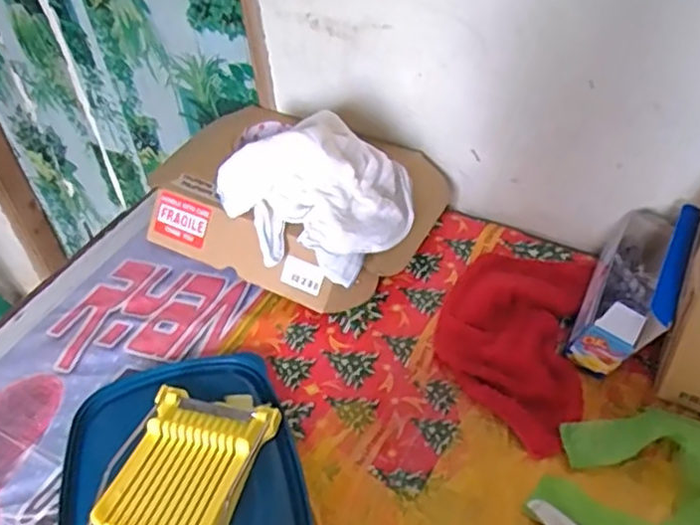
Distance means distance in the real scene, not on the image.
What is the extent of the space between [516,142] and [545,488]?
1.268 feet

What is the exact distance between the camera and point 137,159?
1331 mm

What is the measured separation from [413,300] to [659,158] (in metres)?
0.30

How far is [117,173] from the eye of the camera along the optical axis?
4.522ft

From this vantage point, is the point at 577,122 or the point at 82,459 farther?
the point at 577,122

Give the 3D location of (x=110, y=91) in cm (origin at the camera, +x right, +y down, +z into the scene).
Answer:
(-45.2, -32.2, 124.1)

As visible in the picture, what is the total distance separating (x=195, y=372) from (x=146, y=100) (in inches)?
27.17

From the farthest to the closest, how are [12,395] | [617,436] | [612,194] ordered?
[612,194] > [12,395] > [617,436]

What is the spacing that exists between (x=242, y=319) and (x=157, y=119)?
0.61m

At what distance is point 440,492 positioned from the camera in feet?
1.98

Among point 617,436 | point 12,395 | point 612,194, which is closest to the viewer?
point 617,436

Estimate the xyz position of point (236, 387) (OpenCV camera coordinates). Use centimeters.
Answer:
(-11.8, 12.9, 68.6)

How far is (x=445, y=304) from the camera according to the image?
751 millimetres

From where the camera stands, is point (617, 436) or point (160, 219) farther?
point (160, 219)

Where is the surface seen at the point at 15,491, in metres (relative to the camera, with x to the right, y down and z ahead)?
(-0.314, 0.215, 0.614)

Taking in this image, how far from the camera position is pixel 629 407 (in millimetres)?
659

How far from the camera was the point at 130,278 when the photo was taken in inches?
32.31

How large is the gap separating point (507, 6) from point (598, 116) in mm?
150

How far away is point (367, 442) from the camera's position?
0.64 meters

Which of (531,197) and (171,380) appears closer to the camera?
(171,380)

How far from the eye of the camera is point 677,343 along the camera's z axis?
60.6 cm

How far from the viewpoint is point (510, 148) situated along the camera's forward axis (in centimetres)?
78.7

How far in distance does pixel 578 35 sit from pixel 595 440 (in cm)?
39.1
